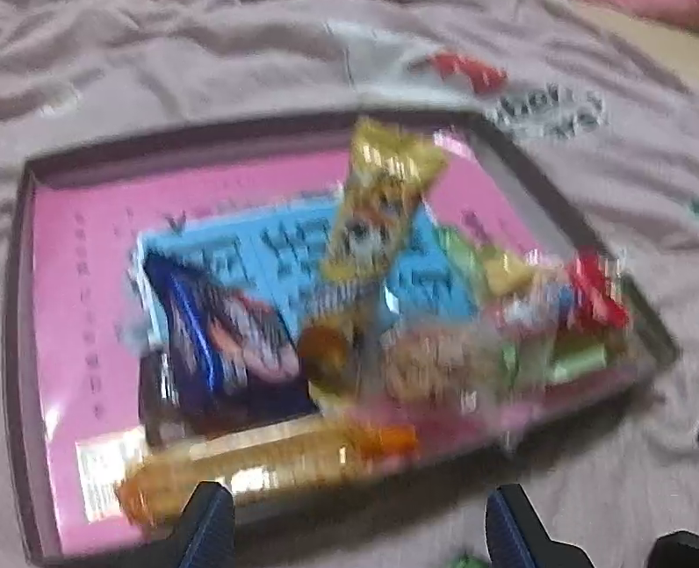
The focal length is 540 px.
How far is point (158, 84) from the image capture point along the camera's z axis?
36.1 centimetres

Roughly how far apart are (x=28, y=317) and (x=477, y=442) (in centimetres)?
20.1

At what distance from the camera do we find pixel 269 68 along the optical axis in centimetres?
40.3

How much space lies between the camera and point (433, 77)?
16.44 inches

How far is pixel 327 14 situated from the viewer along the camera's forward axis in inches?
17.94

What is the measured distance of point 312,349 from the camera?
21.6 centimetres

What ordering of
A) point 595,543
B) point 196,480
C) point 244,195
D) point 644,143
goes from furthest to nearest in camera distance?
point 644,143
point 244,195
point 595,543
point 196,480

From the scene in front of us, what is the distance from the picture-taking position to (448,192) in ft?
1.107

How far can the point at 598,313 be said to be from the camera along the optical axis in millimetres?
224

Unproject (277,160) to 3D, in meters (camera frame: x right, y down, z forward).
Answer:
(-0.045, -0.078, 0.334)

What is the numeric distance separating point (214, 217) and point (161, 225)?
0.030 metres

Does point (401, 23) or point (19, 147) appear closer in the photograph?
point (19, 147)

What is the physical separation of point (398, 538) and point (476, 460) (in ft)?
0.164

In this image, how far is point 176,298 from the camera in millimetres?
190

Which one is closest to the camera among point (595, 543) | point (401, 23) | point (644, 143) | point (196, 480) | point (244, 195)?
point (196, 480)

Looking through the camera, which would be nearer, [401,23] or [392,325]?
[392,325]

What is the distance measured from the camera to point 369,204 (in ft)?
0.696

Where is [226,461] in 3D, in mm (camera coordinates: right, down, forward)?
(-39, 55, 160)

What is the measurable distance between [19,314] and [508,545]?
216mm

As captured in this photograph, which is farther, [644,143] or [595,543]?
[644,143]

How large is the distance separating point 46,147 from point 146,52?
0.402 feet

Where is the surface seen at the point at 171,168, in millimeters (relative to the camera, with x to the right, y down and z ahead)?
(-106, -71, 309)
